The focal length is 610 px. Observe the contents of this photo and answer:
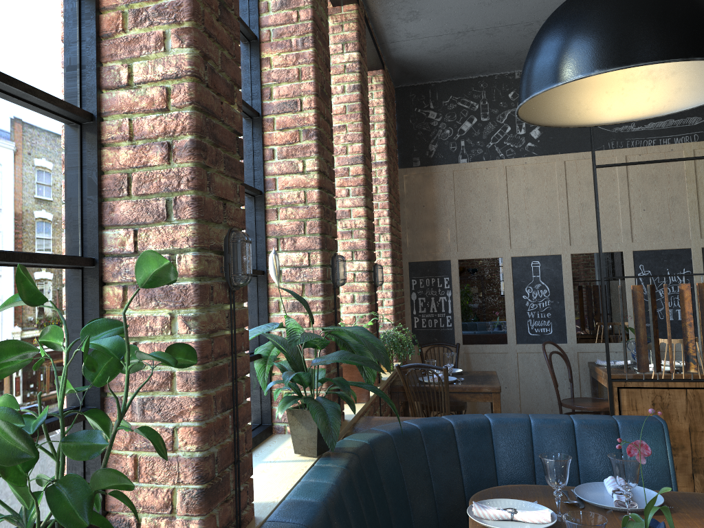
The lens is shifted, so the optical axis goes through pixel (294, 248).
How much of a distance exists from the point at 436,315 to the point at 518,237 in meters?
1.00

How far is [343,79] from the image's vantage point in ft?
12.5

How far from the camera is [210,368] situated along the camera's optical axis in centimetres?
138

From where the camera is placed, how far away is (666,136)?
5.10 meters

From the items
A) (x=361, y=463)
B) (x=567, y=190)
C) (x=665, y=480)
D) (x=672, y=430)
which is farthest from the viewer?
(x=567, y=190)

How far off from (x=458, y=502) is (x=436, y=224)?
336 cm

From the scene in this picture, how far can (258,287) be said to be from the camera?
8.46ft

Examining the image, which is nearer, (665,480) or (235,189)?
(235,189)

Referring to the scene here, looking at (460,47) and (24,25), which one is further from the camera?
(460,47)

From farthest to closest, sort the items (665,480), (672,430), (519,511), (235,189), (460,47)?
(460,47) → (672,430) → (665,480) → (519,511) → (235,189)

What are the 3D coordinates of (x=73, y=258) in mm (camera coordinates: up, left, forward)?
(-22, 486, 1334)

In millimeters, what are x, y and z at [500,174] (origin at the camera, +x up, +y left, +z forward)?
(664, -1842, 5431)

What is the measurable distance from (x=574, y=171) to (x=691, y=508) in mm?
3812

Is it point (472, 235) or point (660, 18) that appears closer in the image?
point (660, 18)

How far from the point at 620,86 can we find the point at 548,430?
59.2 inches

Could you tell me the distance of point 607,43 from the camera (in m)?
1.34

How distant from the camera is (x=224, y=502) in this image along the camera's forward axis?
56.4 inches

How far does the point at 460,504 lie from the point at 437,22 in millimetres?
3311

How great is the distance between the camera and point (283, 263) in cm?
257

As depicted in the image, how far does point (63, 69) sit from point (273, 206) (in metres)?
1.32

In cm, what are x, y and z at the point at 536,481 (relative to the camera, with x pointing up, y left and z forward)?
(-98, -102, 255)

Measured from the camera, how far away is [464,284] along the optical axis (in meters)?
5.47

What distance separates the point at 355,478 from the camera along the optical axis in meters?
2.04
